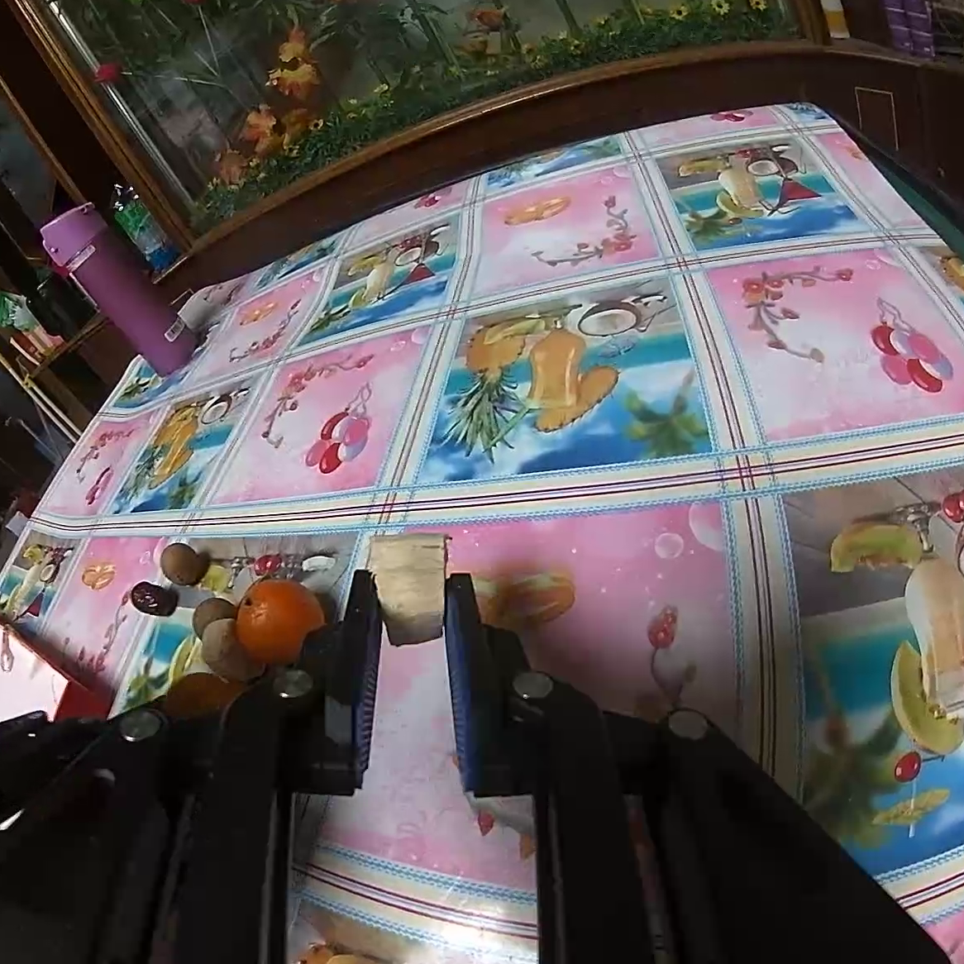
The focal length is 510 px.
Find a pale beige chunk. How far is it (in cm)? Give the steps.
Pixel: (411, 586)
Endpoints: (406, 534), (406, 645)
Size in pixels = 645 − 534 = 111 px
Actual size ≈ 2.7 cm
Distance = focal length × actual size ÷ size in pixels = 510 × 2.7 ÷ 111 = 12.4 cm
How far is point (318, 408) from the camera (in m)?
0.303
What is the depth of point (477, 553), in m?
0.183
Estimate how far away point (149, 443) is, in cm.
40.4
